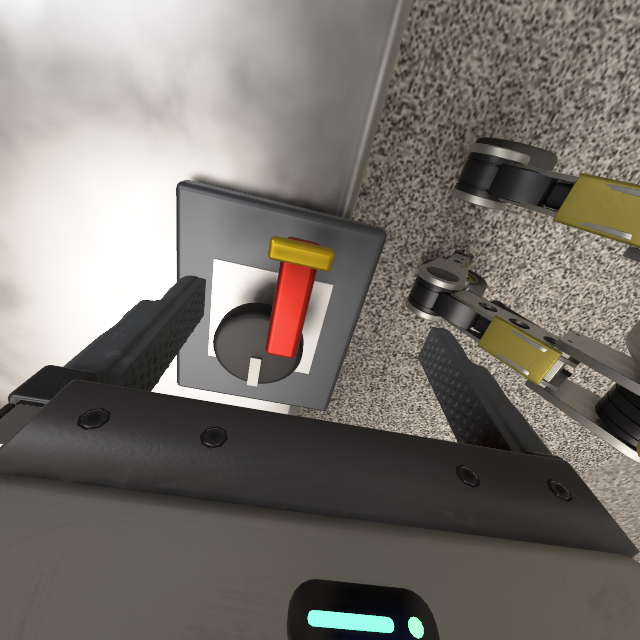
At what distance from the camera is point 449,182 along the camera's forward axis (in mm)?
962

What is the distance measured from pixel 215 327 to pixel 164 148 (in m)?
0.107

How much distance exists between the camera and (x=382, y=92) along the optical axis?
156 millimetres

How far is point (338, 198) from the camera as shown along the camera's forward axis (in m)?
0.179

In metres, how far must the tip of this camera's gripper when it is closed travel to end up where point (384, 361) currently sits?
1.216

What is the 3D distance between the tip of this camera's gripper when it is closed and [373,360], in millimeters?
1203

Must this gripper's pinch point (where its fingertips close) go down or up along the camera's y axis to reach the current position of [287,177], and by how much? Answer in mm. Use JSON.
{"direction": "up", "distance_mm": 81}

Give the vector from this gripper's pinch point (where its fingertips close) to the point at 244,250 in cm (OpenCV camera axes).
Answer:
(-4.4, -4.1, 2.8)

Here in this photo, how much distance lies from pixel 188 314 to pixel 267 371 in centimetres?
7.1

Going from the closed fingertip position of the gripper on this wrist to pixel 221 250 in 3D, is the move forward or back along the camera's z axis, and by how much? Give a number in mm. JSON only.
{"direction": "forward", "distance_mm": 28}

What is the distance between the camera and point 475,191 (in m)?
0.538

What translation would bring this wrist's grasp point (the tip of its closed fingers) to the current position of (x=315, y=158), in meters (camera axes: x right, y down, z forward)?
(-0.002, -0.089, 0.016)

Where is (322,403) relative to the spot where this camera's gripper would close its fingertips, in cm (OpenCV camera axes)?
(0.2, 6.6, 9.1)

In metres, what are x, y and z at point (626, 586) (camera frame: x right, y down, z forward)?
(0.049, 0.043, 0.049)

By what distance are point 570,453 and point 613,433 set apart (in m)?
1.568

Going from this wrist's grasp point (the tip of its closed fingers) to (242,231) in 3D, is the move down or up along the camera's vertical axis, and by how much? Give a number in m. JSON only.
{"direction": "up", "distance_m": 0.051}

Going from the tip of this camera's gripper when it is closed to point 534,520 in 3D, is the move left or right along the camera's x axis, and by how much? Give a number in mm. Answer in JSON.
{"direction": "right", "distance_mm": 40}

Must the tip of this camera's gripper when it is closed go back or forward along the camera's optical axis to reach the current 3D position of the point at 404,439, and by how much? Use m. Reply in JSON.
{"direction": "back", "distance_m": 0.086}

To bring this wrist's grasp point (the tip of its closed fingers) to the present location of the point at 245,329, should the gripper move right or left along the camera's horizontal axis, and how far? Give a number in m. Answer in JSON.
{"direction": "left", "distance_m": 0.040}

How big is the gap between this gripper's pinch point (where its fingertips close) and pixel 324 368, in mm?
81
